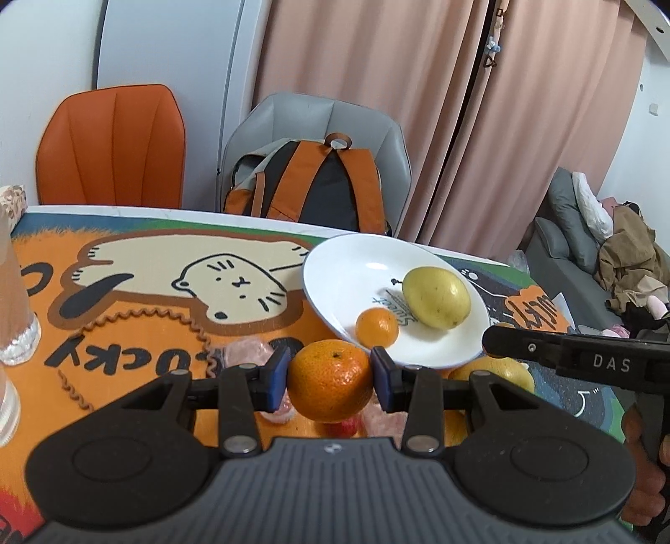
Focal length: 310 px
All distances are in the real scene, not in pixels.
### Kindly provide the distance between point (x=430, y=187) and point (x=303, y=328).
146.8 centimetres

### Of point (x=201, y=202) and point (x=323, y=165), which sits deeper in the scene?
point (x=201, y=202)

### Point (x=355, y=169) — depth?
69.9 centimetres

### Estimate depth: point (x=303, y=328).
30.0 centimetres

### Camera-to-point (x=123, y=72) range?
67.0 centimetres

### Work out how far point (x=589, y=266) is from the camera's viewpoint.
150.6 centimetres

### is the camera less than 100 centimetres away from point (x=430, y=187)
no

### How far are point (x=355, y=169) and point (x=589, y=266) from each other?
181.8 centimetres

